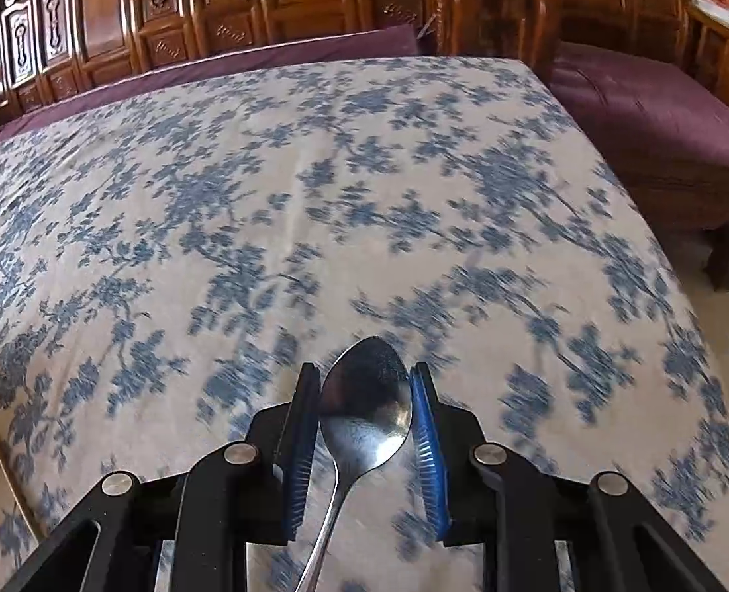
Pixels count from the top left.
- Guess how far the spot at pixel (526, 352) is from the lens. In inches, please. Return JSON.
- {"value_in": 7.1}
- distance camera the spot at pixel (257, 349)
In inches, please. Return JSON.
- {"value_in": 7.7}
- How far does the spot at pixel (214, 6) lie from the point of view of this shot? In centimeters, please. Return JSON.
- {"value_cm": 89.6}
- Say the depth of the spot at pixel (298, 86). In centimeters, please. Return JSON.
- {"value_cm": 41.5}
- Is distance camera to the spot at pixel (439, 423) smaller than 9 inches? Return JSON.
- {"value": true}
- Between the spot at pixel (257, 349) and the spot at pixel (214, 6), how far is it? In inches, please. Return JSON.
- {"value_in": 46.0}
